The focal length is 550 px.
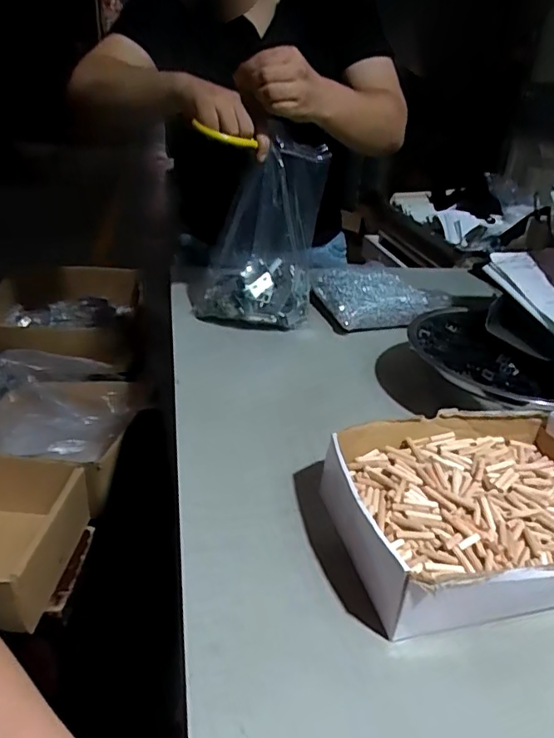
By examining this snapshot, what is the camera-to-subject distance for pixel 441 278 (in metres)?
1.035

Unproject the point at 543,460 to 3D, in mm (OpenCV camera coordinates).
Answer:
(256, 88, 523)

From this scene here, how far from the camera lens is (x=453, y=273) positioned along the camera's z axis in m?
1.054

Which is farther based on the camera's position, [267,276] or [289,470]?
[267,276]

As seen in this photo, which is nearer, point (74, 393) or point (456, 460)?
point (456, 460)

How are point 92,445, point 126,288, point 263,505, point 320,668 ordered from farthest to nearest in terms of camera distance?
point 126,288 → point 92,445 → point 263,505 → point 320,668

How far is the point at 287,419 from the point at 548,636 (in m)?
0.303

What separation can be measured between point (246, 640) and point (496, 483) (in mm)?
251

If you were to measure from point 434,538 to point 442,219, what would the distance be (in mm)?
1105

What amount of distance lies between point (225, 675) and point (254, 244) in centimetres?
54.6

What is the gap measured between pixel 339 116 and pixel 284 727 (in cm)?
69.6

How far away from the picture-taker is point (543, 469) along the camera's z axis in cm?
51.0

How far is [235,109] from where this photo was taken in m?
0.673

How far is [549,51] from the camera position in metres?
1.407

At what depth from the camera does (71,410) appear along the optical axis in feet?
3.211

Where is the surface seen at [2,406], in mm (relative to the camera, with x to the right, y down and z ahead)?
(-491, 68, 975)

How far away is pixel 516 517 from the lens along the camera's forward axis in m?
0.448

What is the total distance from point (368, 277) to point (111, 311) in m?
0.596

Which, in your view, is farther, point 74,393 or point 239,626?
point 74,393

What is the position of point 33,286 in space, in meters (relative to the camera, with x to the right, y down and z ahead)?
(-0.546, -0.186, 1.224)

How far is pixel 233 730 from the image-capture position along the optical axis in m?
0.316

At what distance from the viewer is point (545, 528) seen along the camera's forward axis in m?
0.440

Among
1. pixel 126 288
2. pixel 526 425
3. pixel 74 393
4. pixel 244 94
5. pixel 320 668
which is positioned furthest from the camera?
pixel 126 288
